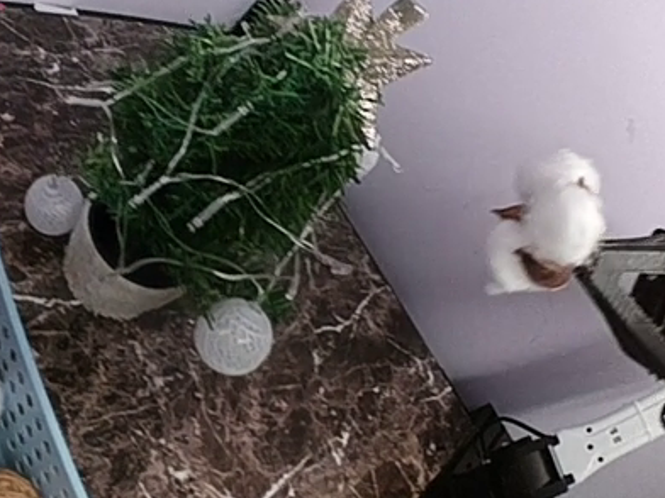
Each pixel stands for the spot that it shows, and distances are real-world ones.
Based on this photo, what's the distance between the point at (463,276) and the point at (655,254)?
Estimated: 616 millimeters.
How far does the camera sit from the point at (102,210)?
Estimated at 429 millimeters.
Which of the two, the point at (63,320) or the point at (655,254), is further from the camera?
I think the point at (63,320).
Could you check which is nearer to the camera, the point at (318,410) or the point at (463,276)?
the point at (318,410)
Compare the depth of the point at (292,80) and the point at (14,275); which is closer to the camera?
The point at (292,80).
What's the length of the vector from the point at (14,275) to the point at (318,410)?
Approximately 323 millimeters.
